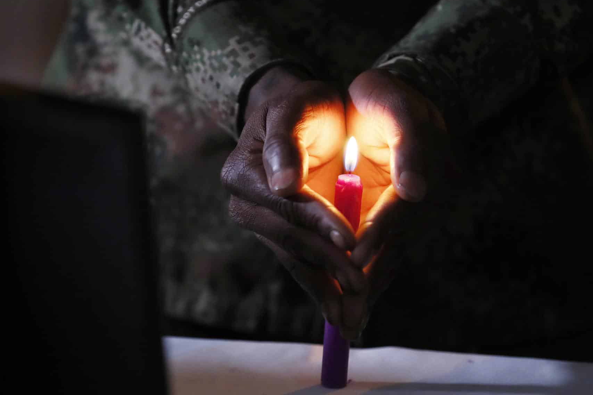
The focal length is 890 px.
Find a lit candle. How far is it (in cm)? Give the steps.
Pixel: (351, 212)
Edges: (331, 388), (353, 139)
Apparent size = √((353 - 331)² + (388 - 139)²) = 250 px
Physical size ≈ 18.5 cm
Depth = focal length × physical size / apparent size = 890 × 18.5 / 250 = 65.9 cm
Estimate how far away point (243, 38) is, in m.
0.825
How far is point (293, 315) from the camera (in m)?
0.885
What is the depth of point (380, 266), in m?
0.669
